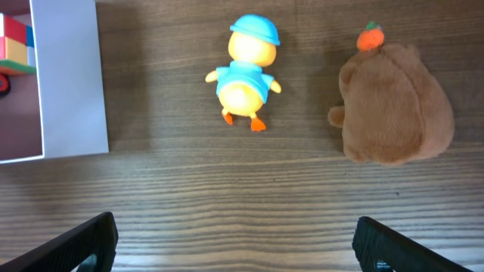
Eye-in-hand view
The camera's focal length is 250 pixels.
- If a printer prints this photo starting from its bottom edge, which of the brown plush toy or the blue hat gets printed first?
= the brown plush toy
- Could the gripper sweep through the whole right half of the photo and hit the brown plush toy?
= yes
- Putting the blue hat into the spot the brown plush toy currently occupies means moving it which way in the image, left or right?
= right
